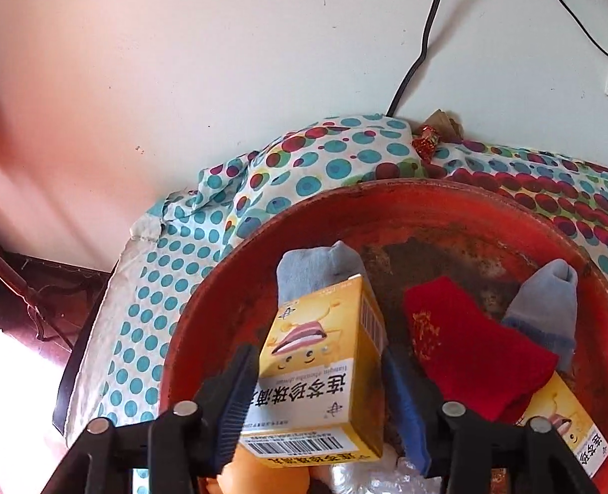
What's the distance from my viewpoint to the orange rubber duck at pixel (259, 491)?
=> 11.2 cm
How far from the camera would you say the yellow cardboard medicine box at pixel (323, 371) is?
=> 9.8 cm
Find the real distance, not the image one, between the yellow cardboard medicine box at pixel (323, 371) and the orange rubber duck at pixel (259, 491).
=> 8.2 cm
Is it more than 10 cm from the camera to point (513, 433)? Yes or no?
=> no
